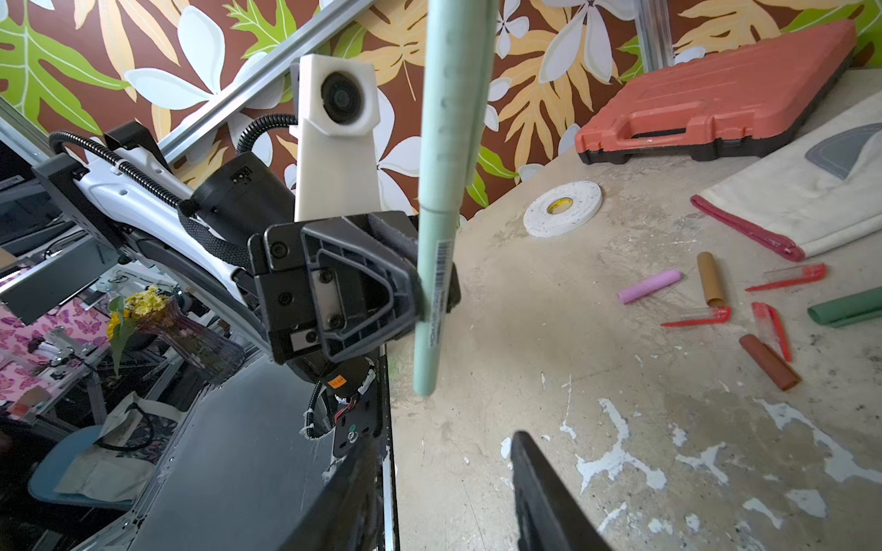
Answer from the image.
### Please identify which of the pale green pen at <460, 25> and the pink cap at <672, 276> is closest to the gripper fingertips.
Closer one's the pale green pen.

